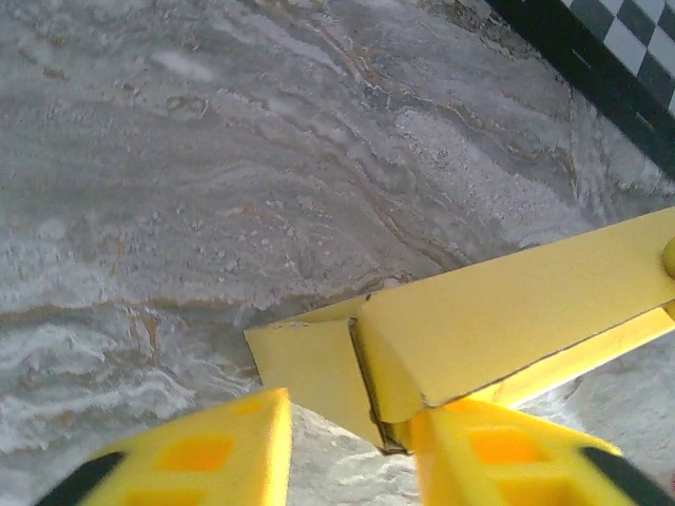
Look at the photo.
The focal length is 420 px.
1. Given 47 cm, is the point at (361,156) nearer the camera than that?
Yep.
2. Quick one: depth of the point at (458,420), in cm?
7.2
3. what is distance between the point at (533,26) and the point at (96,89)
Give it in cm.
33.5
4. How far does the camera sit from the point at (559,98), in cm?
35.5
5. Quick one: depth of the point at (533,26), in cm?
34.5
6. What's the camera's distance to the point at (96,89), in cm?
21.4
